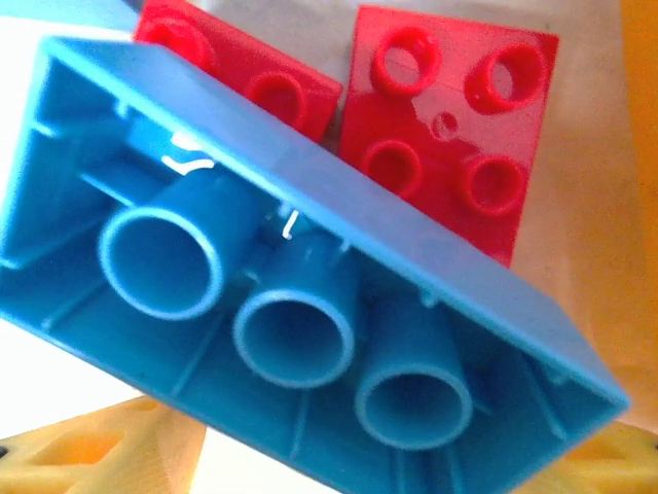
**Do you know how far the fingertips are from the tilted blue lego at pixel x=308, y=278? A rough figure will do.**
The straight-line distance between the gripper tips and the tilted blue lego at pixel x=308, y=278 is 6 cm.

